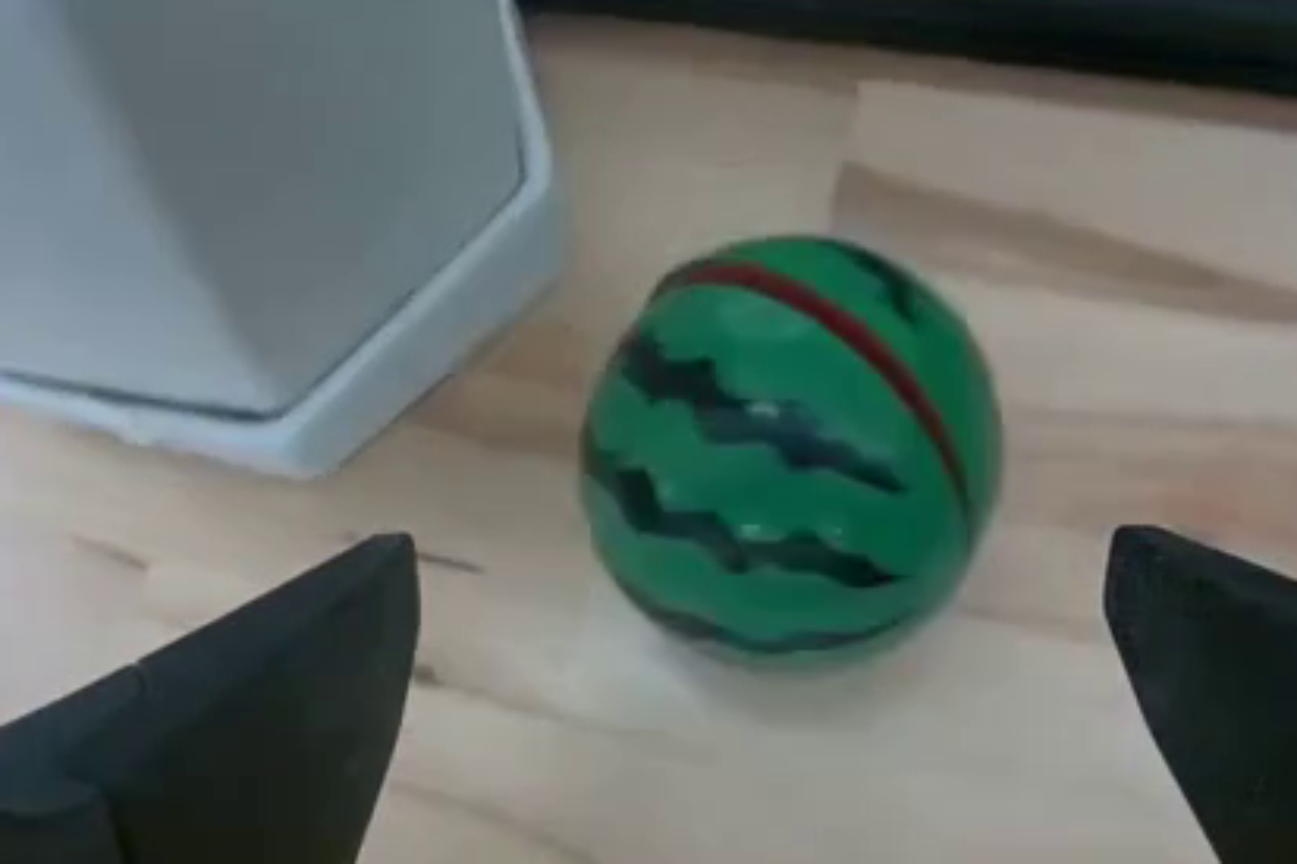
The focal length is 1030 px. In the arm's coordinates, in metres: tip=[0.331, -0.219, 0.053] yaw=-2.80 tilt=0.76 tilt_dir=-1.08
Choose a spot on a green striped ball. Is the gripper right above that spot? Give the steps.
Green striped ball: pixel (783, 488)
Where the gripper would land: (783, 621)
Offset right in the image ≈ 0.001 m
Offset up in the image ≈ 0.015 m
Image right, in the arm's axes = (cos(yaw), sin(yaw)) = (cos(-2.80), sin(-2.80)) = (-0.942, -0.335)
Image up, in the arm's axes = (-sin(yaw), cos(yaw)) = (0.335, -0.942)
Move = offset right × image right + offset up × image up = 0.001 × (-0.942, -0.335) + 0.015 × (0.335, -0.942) = (0.004, -0.014) m
Target = tip + move = (0.331, -0.219) + (0.004, -0.014) = (0.335, -0.233) m
Length of the move = √(0.004² + (-0.014)²) = 0.015 m
Lined up (within 0.02 m)? 0.015 < 0.02, so yes
